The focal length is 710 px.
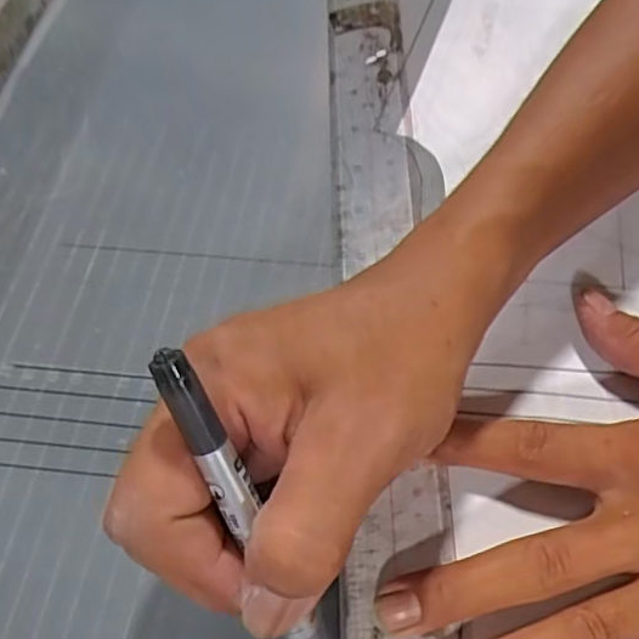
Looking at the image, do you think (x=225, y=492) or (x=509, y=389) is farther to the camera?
(x=509, y=389)

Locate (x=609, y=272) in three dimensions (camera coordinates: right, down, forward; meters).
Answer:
(0.124, -0.020, 0.293)

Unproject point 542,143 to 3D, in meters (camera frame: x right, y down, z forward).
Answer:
(0.076, -0.060, 0.238)

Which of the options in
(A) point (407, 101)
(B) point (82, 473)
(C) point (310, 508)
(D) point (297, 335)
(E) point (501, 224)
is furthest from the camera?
(A) point (407, 101)

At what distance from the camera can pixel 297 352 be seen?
193 mm

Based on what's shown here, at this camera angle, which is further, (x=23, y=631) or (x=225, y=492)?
(x=23, y=631)

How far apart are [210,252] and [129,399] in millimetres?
74

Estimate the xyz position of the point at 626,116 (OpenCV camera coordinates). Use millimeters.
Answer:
(109, -72, 246)

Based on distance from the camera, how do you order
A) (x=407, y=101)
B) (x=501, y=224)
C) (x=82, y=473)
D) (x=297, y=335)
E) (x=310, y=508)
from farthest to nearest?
(x=407, y=101)
(x=82, y=473)
(x=501, y=224)
(x=297, y=335)
(x=310, y=508)

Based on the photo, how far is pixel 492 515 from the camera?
0.807 ft

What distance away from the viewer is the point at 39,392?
287mm

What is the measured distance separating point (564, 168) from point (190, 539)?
166 millimetres

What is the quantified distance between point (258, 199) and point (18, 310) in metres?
0.11

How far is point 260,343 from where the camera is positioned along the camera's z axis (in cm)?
19.7

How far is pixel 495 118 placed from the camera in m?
0.38

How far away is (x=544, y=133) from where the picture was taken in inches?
9.48

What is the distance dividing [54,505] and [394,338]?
147 millimetres

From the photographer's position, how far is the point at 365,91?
35.7cm

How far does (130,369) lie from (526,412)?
158 mm

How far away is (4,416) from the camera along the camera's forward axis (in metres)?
0.28

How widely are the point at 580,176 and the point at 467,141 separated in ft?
0.47

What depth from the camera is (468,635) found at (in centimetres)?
22.5

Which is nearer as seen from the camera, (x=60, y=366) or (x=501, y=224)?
(x=501, y=224)
